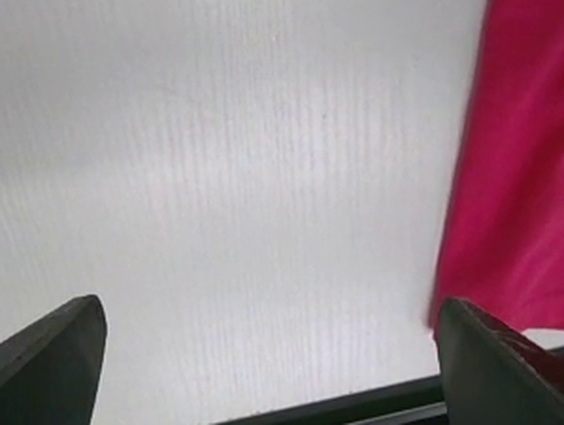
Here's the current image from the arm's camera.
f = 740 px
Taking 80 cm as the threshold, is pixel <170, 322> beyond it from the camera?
no
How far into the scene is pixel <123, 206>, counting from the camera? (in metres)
0.310 m
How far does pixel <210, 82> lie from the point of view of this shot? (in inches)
11.7 in
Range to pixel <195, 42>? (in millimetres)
289 mm
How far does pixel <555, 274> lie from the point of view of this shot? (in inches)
14.7 in
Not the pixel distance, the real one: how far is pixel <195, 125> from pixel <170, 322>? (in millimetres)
94 mm
